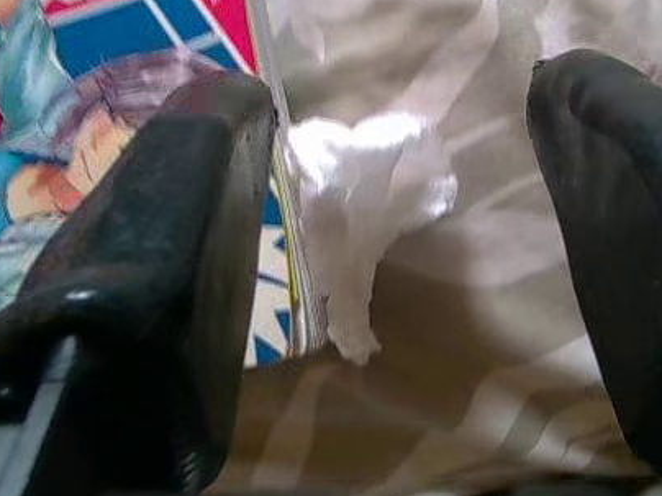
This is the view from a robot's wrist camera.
Of the surface at 466,208 and the surface at 251,455, which is a longer way from the camera?
surface at 251,455
In three-dimensional space, how far apart are the surface at 466,208 and the surface at 374,467? In inches, please. Leave out the unit.
2.9
Determine whether the surface at 290,455 is positioned at a distance of less than 5 in from the camera. (yes/no)
no
What depth would a depth sensor at the camera report for the surface at 148,108? In inches, please. Leave out the unit.
6.2
